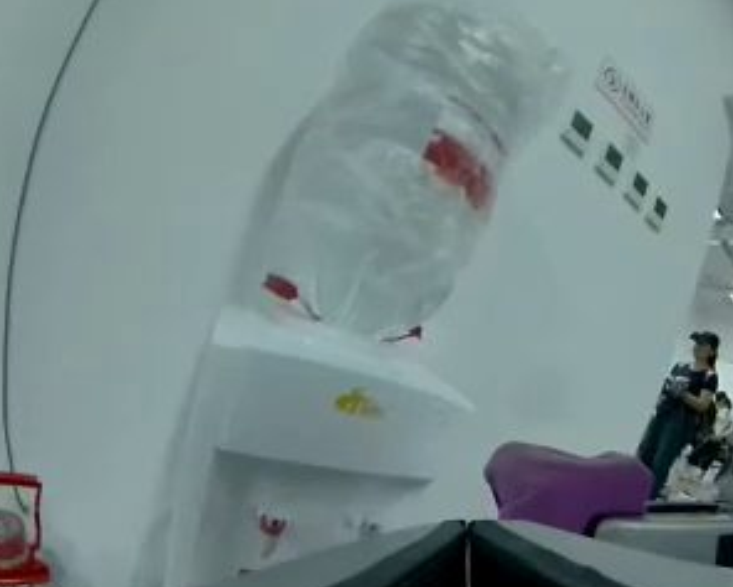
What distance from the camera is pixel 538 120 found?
46.7cm

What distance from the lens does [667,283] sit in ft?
3.06

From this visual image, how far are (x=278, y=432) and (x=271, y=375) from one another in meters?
0.06

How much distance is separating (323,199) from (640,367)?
106.8 cm

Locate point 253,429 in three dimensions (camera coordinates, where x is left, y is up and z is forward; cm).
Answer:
(10.7, -12.1, 33.3)

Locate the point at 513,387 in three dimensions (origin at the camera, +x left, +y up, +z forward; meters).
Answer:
(-0.325, -0.210, 0.771)

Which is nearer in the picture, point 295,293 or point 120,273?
point 295,293

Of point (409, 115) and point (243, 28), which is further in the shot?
point (243, 28)

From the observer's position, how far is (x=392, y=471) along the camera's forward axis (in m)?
0.38

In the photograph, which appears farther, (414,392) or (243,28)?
(243,28)

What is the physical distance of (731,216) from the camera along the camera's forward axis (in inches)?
113.70

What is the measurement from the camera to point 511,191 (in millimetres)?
722

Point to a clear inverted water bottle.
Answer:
(407, 169)

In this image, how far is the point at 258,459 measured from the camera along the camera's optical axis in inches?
13.49

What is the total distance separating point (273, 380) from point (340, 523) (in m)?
0.21

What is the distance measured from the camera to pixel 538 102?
1.455ft

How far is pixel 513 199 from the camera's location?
28.51 inches

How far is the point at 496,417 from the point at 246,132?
2.379 feet
